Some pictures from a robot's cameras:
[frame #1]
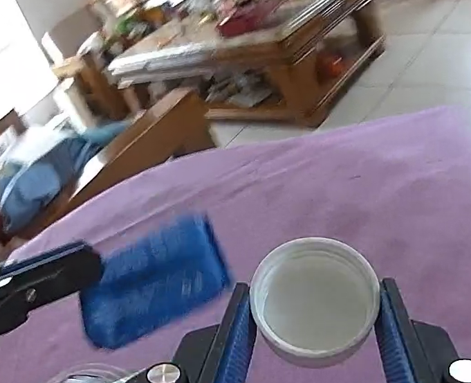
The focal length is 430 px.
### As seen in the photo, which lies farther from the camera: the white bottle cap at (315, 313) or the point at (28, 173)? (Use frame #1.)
point at (28, 173)

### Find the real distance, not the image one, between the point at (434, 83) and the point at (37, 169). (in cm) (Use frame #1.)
155.1

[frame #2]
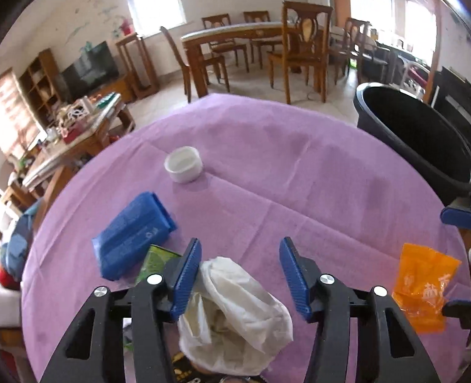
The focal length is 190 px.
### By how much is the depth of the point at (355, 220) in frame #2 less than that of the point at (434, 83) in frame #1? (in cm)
150.1

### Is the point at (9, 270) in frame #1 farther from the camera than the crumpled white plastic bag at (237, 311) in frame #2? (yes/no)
Yes

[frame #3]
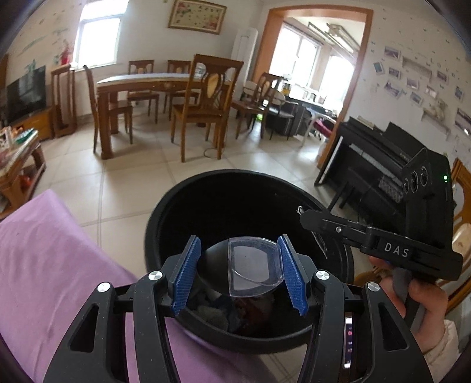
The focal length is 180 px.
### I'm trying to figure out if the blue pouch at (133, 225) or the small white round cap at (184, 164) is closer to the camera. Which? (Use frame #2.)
blue pouch

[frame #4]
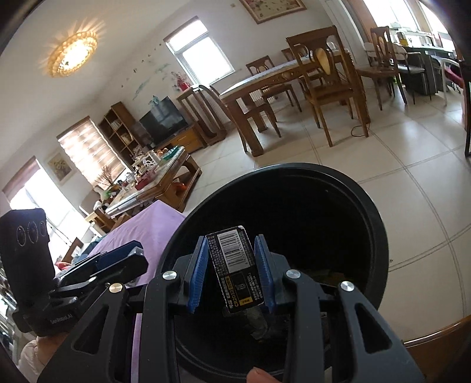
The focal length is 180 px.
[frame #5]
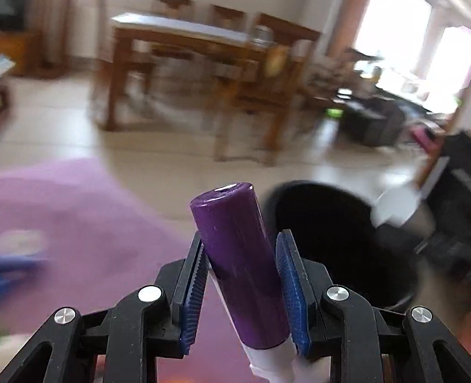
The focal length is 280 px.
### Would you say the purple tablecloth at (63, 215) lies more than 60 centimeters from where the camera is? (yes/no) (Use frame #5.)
No

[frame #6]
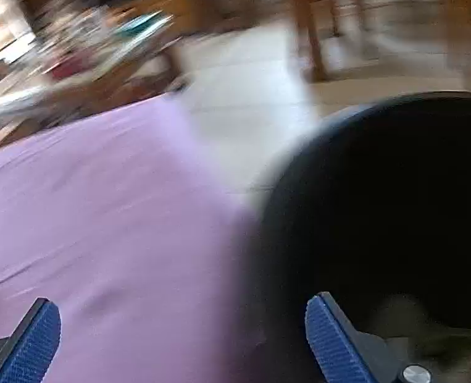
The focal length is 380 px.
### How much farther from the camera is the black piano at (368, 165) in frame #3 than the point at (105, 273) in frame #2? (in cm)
110.6

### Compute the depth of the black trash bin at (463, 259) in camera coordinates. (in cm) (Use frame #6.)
27.0

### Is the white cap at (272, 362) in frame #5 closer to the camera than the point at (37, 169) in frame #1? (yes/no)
Yes

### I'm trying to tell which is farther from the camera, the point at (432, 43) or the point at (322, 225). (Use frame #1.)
point at (432, 43)

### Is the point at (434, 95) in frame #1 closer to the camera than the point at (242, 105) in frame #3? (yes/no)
Yes

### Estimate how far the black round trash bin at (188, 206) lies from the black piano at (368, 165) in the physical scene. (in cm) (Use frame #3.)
158.9

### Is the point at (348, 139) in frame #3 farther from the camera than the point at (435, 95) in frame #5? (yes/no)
No

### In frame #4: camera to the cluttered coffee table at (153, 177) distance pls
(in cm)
188.9

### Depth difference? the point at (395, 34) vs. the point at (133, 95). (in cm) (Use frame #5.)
71.3

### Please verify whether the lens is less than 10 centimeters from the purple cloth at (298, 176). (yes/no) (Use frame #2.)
No

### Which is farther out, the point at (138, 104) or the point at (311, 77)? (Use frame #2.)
point at (138, 104)

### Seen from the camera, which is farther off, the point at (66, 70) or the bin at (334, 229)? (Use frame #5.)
point at (66, 70)

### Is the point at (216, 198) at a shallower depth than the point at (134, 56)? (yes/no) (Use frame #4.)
Yes

